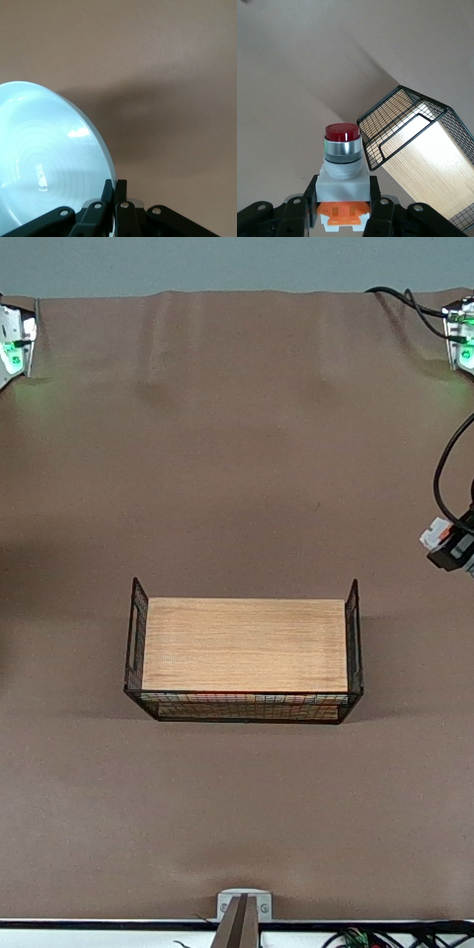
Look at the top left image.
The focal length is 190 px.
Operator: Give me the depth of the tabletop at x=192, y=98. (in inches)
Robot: 11.8
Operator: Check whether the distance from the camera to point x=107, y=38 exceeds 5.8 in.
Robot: yes
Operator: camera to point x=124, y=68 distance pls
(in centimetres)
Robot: 30.9
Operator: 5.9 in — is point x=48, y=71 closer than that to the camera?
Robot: no
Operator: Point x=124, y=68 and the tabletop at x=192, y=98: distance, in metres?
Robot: 0.118
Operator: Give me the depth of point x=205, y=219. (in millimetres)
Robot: 345
